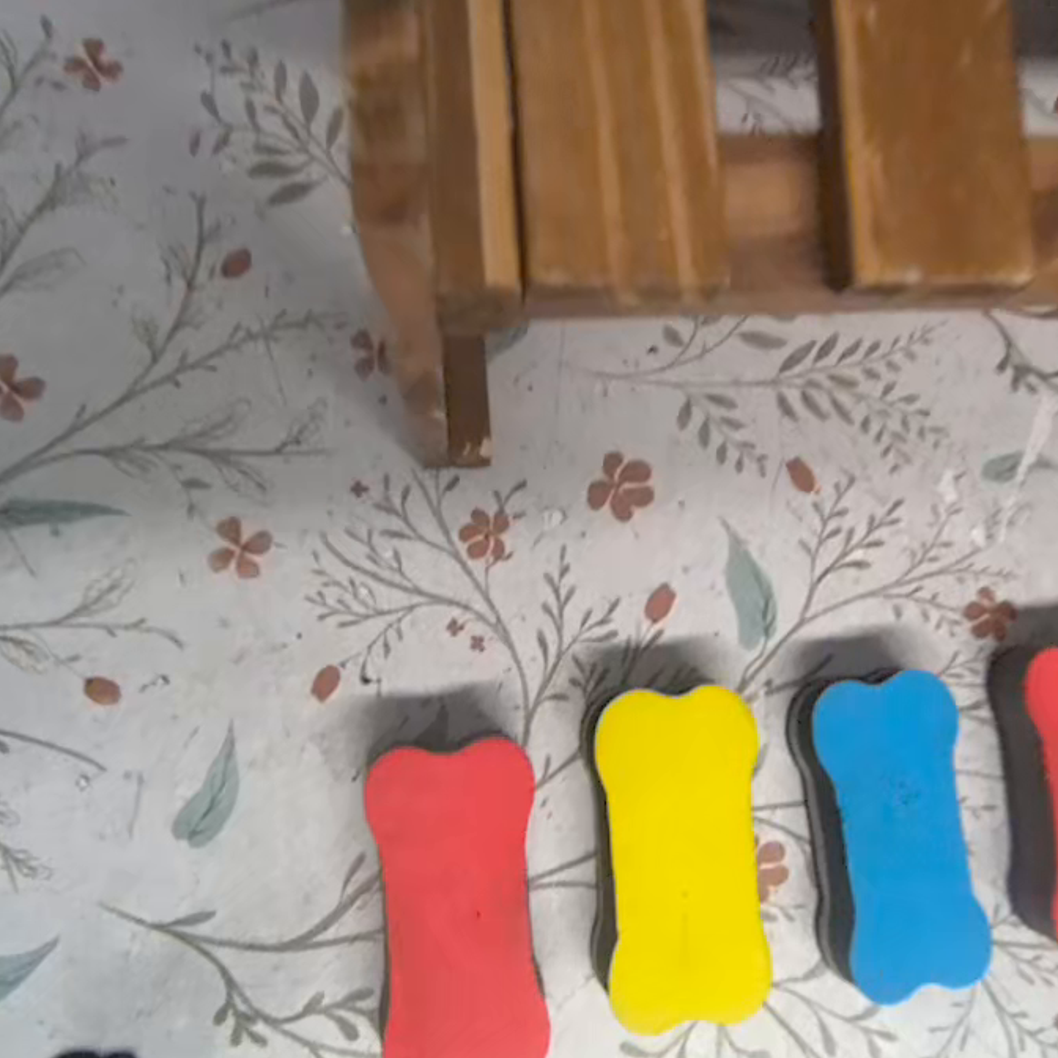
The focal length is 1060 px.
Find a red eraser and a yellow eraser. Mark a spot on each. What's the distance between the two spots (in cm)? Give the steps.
Red eraser: at (444, 802), depth ≈ 23.2 cm
Yellow eraser: at (685, 959), depth ≈ 23.8 cm
Offset in the image plane ≈ 6.3 cm
Depth offset = 23.8 - 23.2 = 0.6 cm
Total distance = √(offset in the image plane² + depth offset²) = √(6.3² + 0.6²) = 6.3 cm
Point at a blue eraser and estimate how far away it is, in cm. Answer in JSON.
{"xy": [906, 920], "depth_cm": 24.8}
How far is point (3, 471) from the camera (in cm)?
24.1
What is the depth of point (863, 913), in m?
0.246
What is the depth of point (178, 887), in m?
0.239
